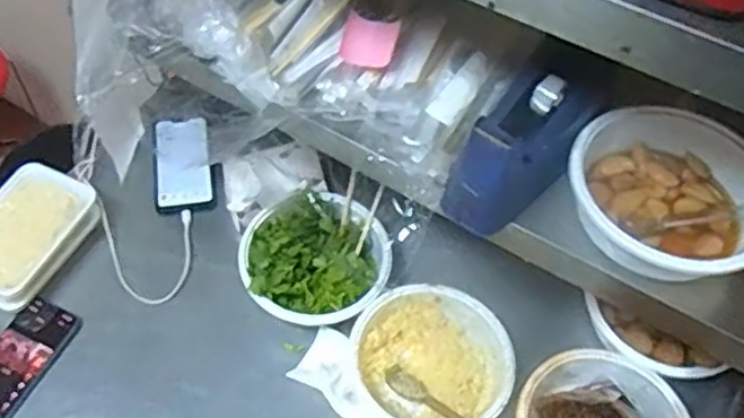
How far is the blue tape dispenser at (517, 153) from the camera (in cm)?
64.8
